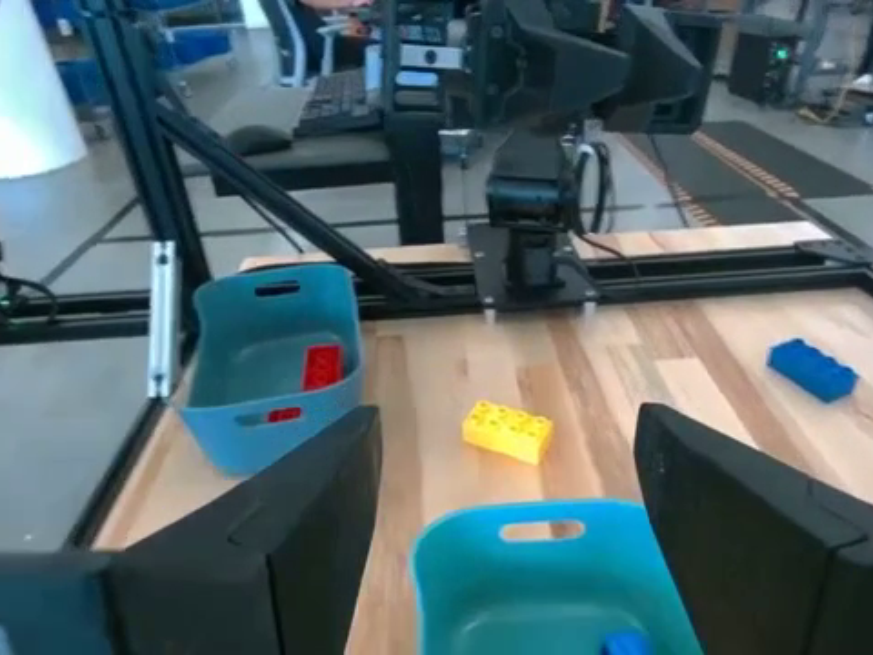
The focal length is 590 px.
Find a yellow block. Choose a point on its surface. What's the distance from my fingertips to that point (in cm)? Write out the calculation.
Where the fingertips would meet: pixel (511, 433), depth ≈ 10.9 cm
Yellow block: pixel (504, 430), depth ≈ 45.6 cm
Ahead = object depth − fingertip depth = 45.6 − 10.9 = 34.7 cm
Right of the fingertips ≈ 2.9 cm
Down from the fingertips ≈ 5.6 cm
Distance = √(ahead² + right² + down²) = √(34.7² + 2.9² + 5.6²) = 35.3 cm
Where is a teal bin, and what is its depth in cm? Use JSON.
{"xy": [282, 310], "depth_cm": 58.8}
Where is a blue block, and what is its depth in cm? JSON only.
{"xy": [815, 372], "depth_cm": 50.3}
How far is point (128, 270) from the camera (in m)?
2.633
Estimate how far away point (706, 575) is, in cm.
8.0
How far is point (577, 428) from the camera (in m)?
0.484
